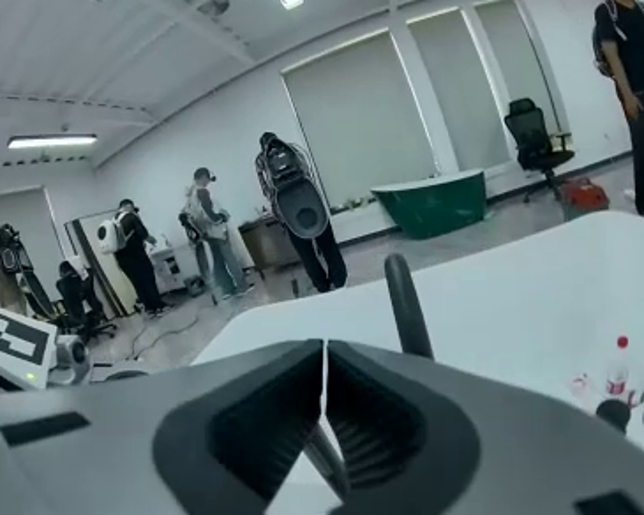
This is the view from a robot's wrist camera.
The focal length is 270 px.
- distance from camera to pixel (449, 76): 9 feet
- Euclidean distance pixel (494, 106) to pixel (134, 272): 17 feet
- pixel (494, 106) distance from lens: 9 feet
